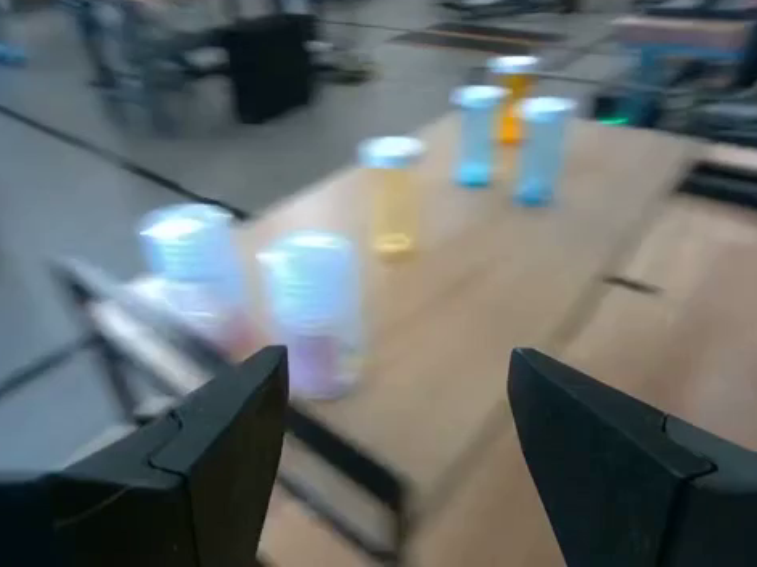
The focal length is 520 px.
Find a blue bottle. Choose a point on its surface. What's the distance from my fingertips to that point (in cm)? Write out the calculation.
Where the fingertips would meet: at (410, 373), depth ≈ 11.0 cm
Blue bottle: at (478, 98), depth ≈ 32.5 cm
Ahead = object depth − fingertip depth = 32.5 − 11.0 = 21.5 cm
Right of the fingertips ≈ 6.3 cm
Down from the fingertips ≈ -13.4 cm
Straight-line distance = √(ahead² + right² + down²) = √(21.5² + 6.3² + (-13.4)²) = 26.1 cm
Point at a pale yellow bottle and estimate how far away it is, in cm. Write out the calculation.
Location: (388, 155)
Opposite edges: (391, 137), (391, 256)
Apparent size = 256 − 137 = 119 px
Actual size ≈ 6.4 cm
Distance from the camera = focal length × actual size ÷ apparent size = 520 × 6.4 ÷ 119 = 28.0 cm
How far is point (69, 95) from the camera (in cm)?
401.4
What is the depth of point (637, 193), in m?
0.332
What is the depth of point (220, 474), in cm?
6.5
